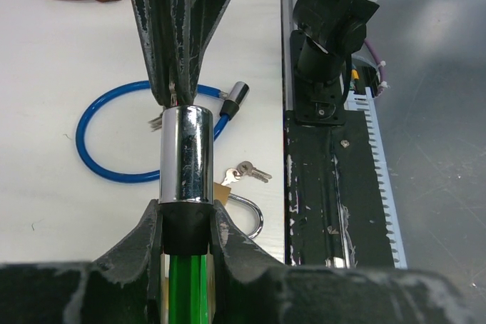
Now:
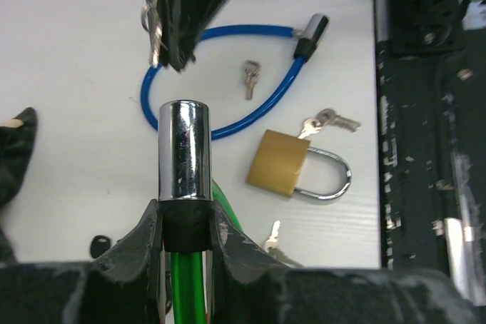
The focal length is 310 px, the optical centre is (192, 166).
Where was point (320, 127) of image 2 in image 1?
[239, 176]
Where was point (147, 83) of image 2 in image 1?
[84, 122]
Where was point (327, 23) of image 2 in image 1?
[248, 90]
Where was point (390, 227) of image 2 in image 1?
[293, 265]
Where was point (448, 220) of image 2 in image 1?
[335, 259]
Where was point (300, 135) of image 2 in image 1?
[222, 183]
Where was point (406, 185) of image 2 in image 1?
[305, 229]
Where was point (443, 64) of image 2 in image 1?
[331, 134]
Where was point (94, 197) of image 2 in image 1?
[16, 233]
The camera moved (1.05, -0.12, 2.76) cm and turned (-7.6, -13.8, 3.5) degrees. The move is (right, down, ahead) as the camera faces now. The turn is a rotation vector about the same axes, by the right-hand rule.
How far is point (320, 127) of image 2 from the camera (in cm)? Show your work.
Match in image 1: (239, 176)
Lens distortion: small
With the camera's turn undone = (239, 176) rotated by (7.6, 13.8, -3.5) degrees = (320, 128)
Disparity in y = 128 − 127 = 1 px, too small to triangulate
Depth ≈ 34.8 cm
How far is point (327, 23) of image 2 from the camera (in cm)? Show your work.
Match in image 1: (248, 90)
Lens distortion: small
With the camera's turn undone = (248, 90) rotated by (7.6, 13.8, -3.5) degrees = (328, 30)
Disparity in y = 30 − 23 = 7 px, too small to triangulate
Depth ≈ 38.2 cm
